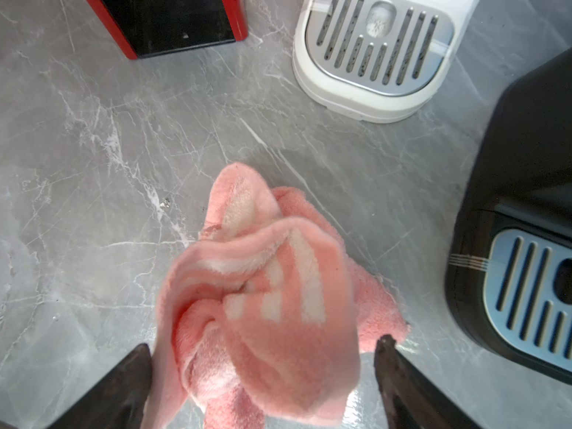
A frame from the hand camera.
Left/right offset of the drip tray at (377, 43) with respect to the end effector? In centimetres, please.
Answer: 8.5 centimetres to the right
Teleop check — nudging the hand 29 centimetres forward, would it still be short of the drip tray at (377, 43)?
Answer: no
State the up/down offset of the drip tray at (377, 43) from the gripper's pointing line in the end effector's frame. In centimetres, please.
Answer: 11.3 centimetres up
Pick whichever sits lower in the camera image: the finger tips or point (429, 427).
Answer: point (429, 427)
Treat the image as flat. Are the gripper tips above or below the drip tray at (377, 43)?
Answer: below
